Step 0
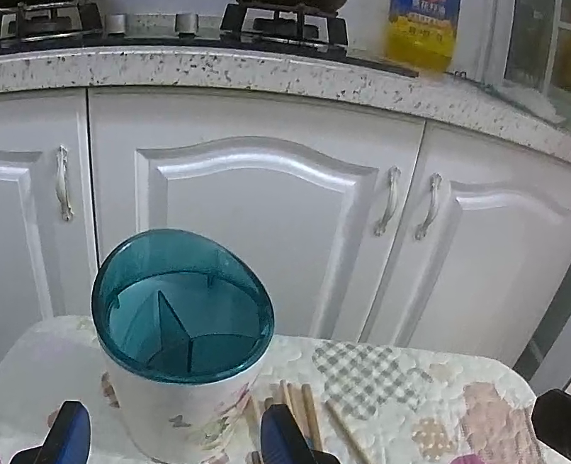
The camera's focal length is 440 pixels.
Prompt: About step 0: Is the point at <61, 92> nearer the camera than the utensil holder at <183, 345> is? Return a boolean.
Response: false

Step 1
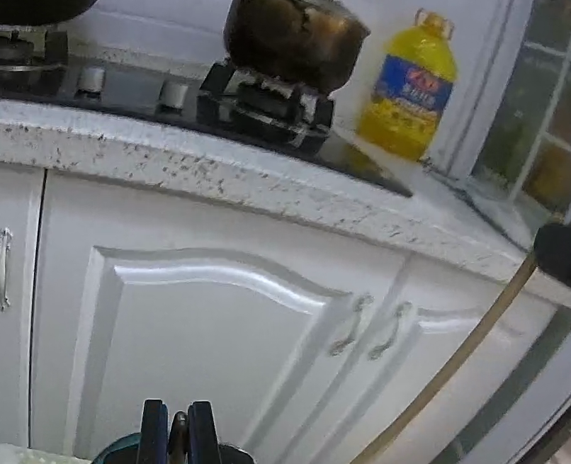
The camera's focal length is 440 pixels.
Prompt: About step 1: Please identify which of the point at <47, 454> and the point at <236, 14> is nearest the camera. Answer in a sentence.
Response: Checking the point at <47, 454> against the point at <236, 14>, the one with less depth is the point at <47, 454>.

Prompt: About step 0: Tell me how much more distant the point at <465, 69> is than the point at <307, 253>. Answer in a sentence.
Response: Relative to the camera, the point at <465, 69> is deeper than the point at <307, 253> by 46.8 cm.

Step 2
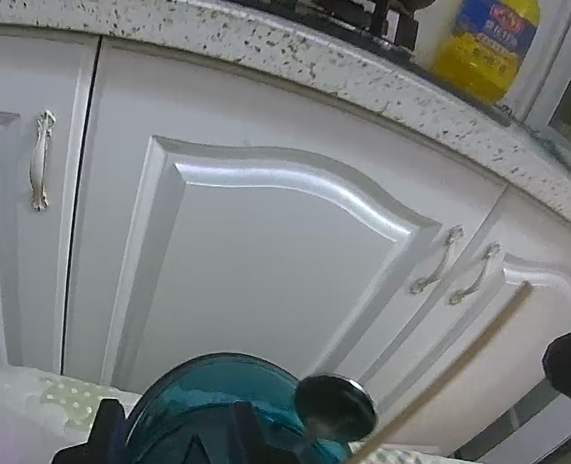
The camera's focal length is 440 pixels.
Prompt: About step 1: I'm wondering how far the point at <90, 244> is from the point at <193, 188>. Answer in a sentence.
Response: The distance of the point at <193, 188> from the point at <90, 244> is about 13.0 cm.

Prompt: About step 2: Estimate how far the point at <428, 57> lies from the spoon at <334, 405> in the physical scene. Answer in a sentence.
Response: The straight-line distance between the spoon at <334, 405> and the point at <428, 57> is 92.1 cm.

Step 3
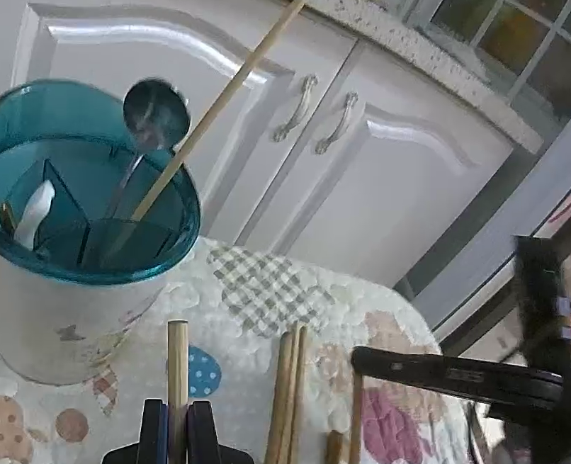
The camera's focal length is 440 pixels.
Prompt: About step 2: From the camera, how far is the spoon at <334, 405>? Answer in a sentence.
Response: The spoon at <334, 405> is at a depth of 17.4 cm.

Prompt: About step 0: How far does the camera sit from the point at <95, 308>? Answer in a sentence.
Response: Relative to the camera, the point at <95, 308> sits at a depth of 25.2 cm.

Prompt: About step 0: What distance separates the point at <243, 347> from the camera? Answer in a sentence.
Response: In camera coordinates, the point at <243, 347> has a depth of 27.9 cm.

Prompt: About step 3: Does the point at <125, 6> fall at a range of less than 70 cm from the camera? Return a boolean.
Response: true

